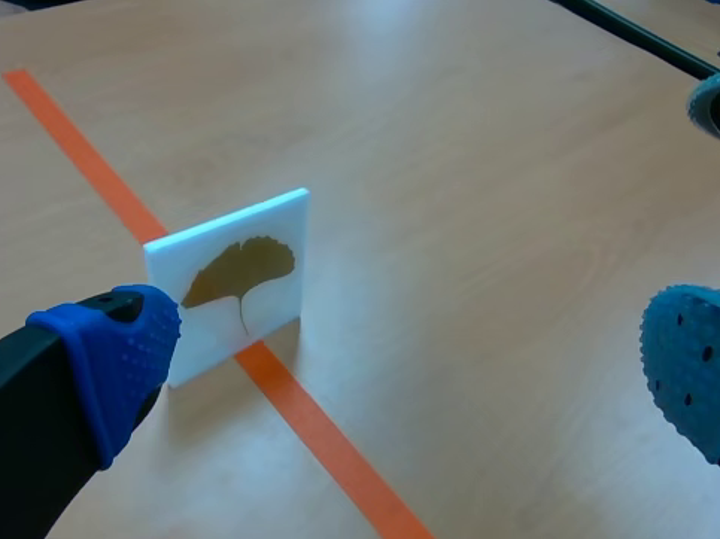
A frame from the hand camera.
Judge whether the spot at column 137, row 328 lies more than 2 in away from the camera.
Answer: yes
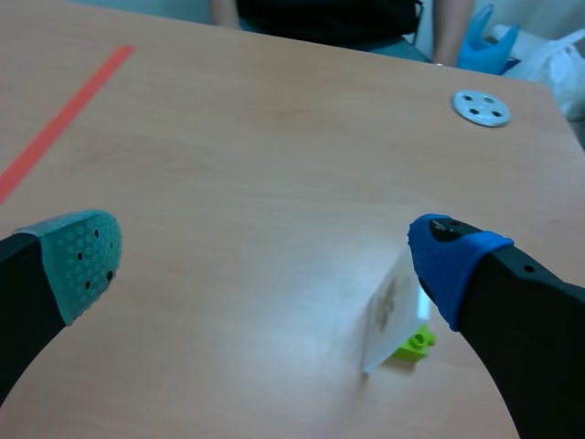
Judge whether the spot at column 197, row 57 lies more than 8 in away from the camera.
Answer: yes
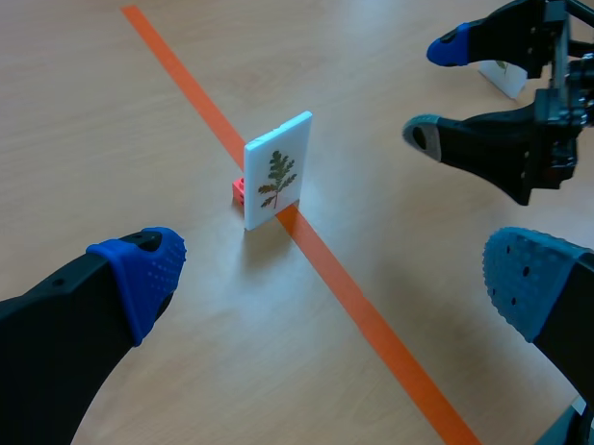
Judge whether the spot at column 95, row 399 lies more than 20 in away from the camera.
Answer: no
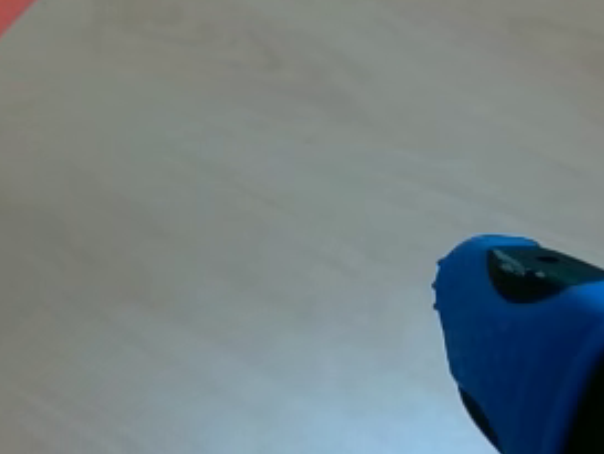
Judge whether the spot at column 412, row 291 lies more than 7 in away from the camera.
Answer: yes
